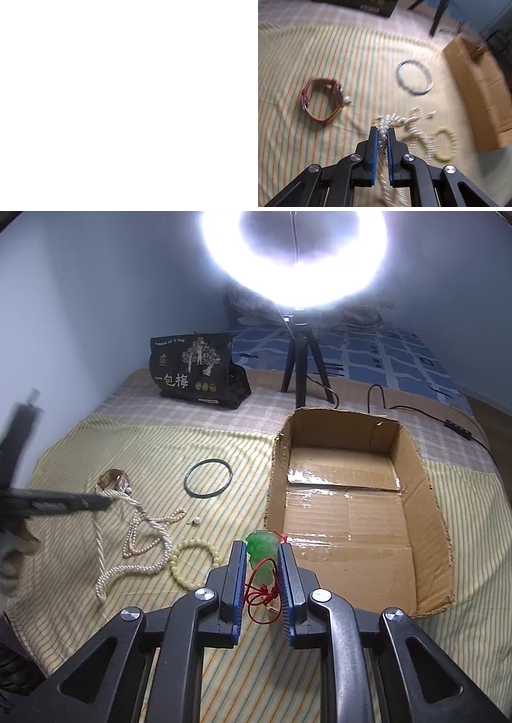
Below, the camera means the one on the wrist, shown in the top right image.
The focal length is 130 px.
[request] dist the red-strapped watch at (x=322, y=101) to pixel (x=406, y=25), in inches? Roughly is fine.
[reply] 11 inches
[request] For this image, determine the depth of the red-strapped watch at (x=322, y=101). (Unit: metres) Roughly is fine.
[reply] 0.17 metres
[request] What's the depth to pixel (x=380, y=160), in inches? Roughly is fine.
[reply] 5 inches
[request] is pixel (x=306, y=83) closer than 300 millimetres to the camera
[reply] Yes
